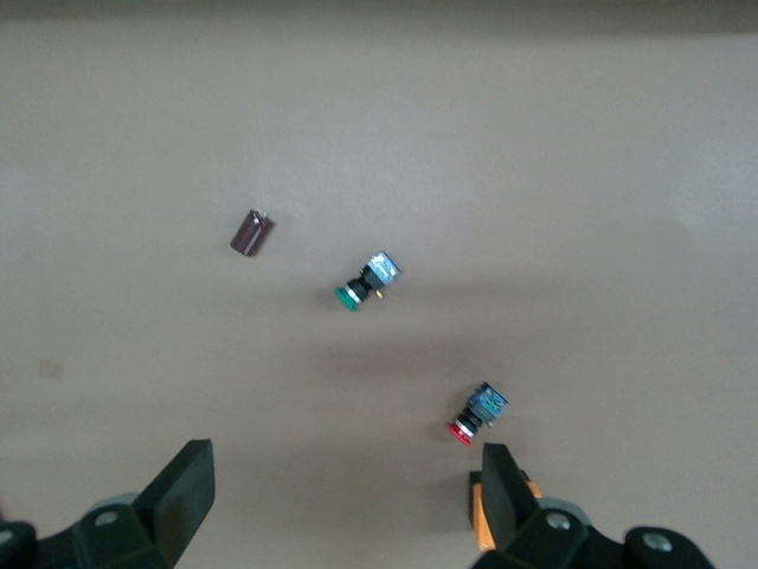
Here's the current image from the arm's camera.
The gripper must shift which way to line up with the dark cylinder, left or right?

Left.

How far are the tips of the gripper jaws from the green-capped button at (x=367, y=281)? A rough figure will do.

Around 40 cm.

By how much should the gripper move forward to bring its tips level with the red-capped button at (x=477, y=414)? A rough figure will do.

Around 40 cm.

what's the forward distance to the dark cylinder from the fingertips along the tool axis
A rough figure will do.

Around 39 cm.

